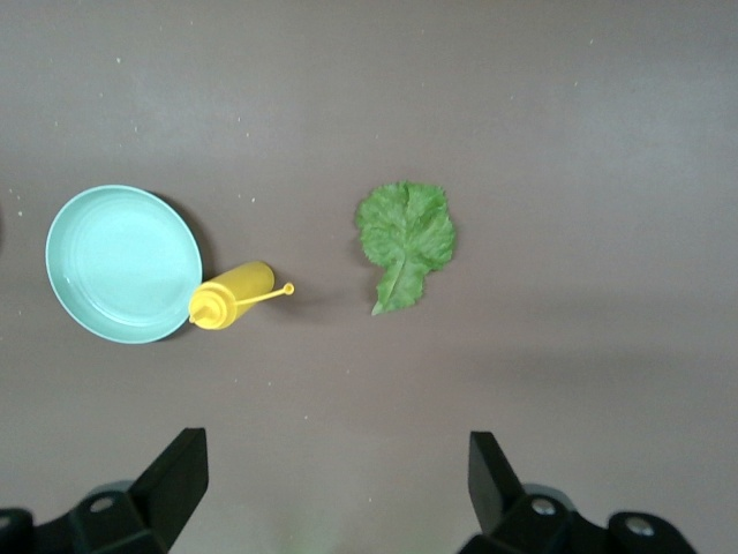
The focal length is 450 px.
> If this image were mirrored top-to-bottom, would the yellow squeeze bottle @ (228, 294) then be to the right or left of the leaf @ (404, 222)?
left
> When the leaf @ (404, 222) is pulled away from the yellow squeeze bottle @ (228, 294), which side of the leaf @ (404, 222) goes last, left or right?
left
